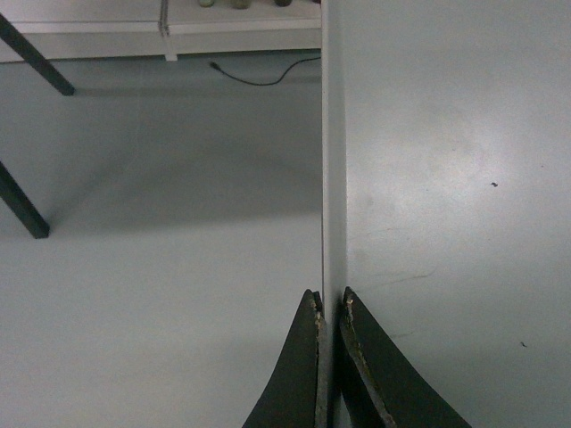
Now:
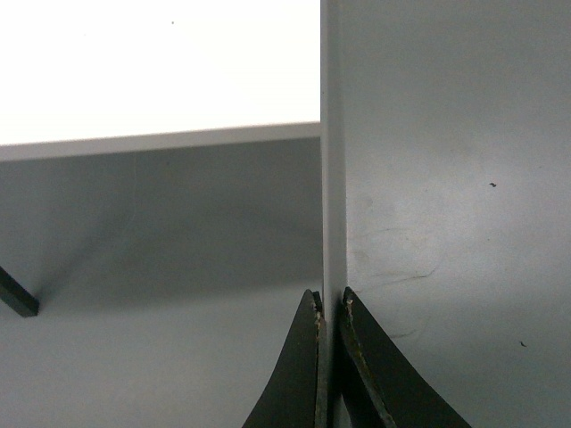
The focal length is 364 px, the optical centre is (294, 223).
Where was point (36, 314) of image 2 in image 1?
[46, 236]
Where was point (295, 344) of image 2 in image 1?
on the gripper
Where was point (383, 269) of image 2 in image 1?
moved
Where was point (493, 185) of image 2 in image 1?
moved
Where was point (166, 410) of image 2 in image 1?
[163, 318]
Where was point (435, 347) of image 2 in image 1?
moved
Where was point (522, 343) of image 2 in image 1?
moved
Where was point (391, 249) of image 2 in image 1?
moved
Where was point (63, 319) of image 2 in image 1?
[72, 240]
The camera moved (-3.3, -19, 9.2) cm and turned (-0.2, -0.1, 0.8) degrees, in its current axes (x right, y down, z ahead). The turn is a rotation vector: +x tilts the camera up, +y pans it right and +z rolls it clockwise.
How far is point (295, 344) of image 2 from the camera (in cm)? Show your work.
Match in image 1: it moves with the camera, so can't triangulate
Depth by eye ≈ 7.5 cm
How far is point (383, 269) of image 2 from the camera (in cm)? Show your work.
Match in image 1: it moved, so can't triangulate
Depth by eye ≈ 10.9 cm
